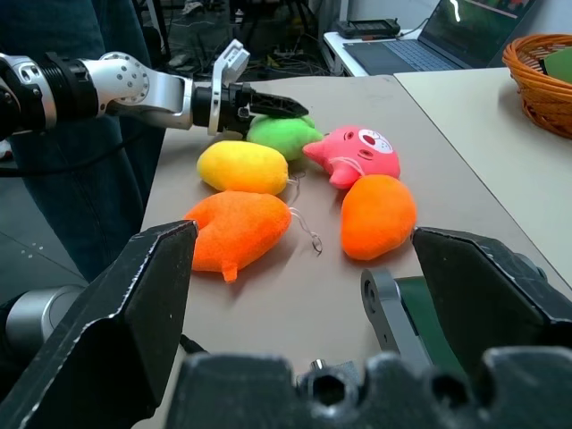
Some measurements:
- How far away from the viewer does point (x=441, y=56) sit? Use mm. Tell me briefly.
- The depth of point (x=441, y=56) is 1026 mm.
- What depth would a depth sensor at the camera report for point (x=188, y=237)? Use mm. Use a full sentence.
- The distance from the camera to point (x=188, y=237) comes out to 95 mm.
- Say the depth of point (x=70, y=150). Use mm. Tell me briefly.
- The camera is separated from point (x=70, y=150) by 529 mm.
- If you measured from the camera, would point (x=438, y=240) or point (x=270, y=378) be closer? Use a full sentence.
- Between point (x=270, y=378) and point (x=438, y=240), the nearer to the camera turns out to be point (x=270, y=378).
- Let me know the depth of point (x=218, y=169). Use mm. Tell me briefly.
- The photo places point (x=218, y=169) at a depth of 376 mm.
